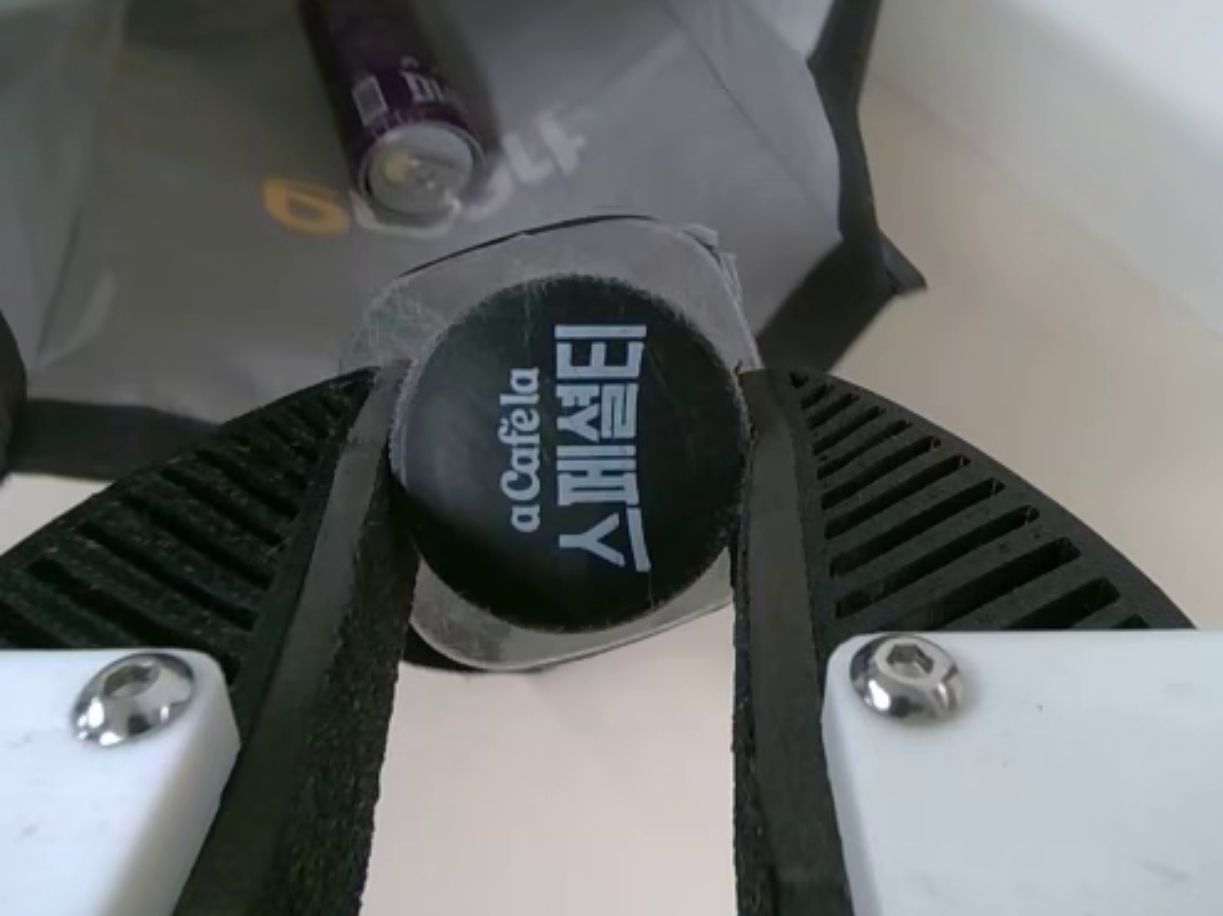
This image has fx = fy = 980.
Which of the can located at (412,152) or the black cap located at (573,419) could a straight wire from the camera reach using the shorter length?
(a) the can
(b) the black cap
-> b
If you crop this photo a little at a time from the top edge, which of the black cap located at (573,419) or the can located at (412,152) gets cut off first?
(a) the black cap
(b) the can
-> b
